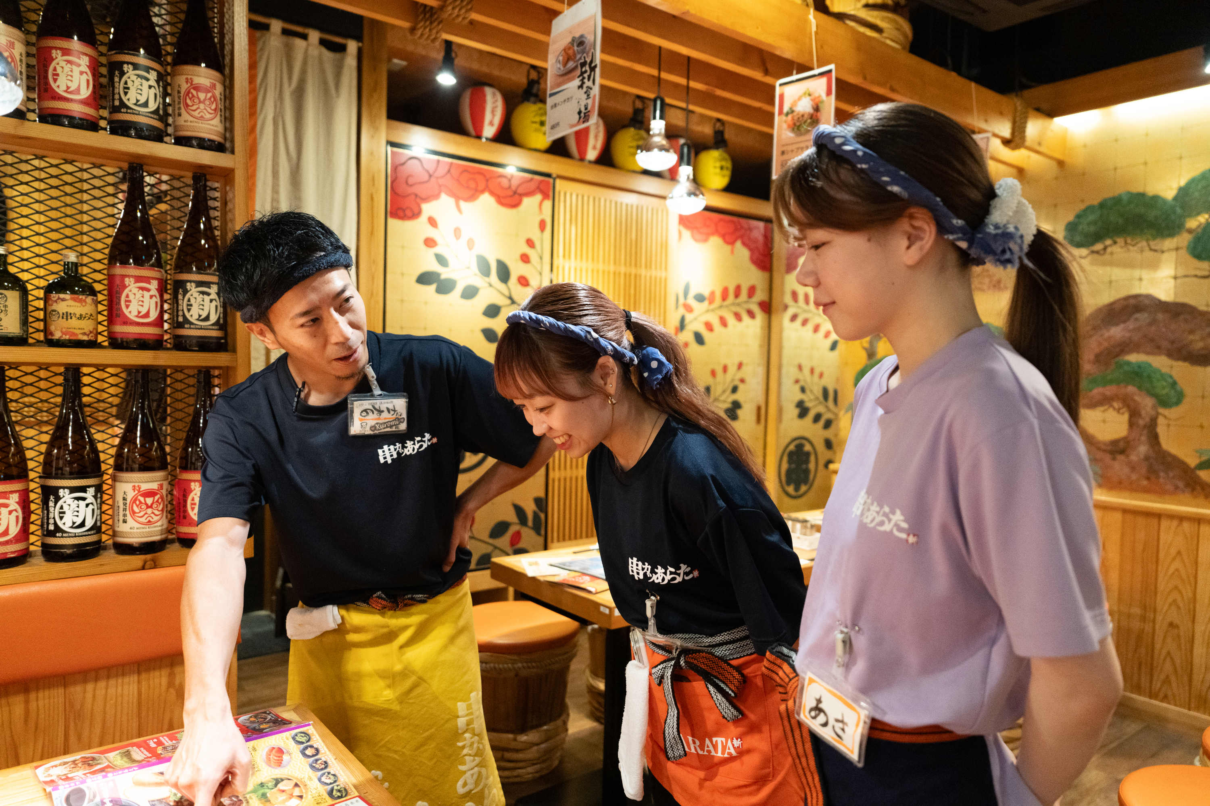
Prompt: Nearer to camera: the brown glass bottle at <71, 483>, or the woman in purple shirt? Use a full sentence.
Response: Between the brown glass bottle at <71, 483> and the woman in purple shirt, the one that comes first in depth is the woman in purple shirt.

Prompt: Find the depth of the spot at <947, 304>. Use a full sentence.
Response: The camera is separated from the spot at <947, 304> by 103.9 centimeters.

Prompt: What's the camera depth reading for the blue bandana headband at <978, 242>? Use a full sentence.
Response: Along the camera's viewing axis, the blue bandana headband at <978, 242> is 102.7 centimeters out.

